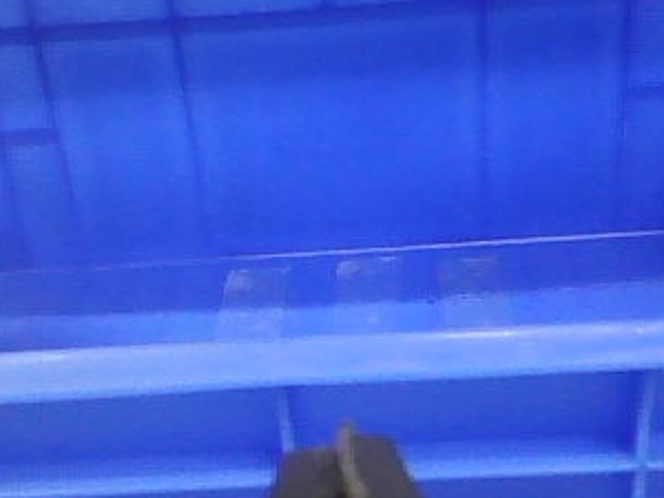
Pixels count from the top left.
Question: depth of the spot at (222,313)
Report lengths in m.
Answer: 0.500 m.

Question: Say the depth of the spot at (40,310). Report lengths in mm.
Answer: 514 mm.

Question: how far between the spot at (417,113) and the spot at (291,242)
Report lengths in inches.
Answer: 3.6 in.

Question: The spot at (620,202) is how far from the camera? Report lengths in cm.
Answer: 52.0 cm.

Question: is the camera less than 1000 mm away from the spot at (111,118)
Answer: Yes.

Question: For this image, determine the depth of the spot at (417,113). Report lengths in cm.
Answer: 49.9 cm.

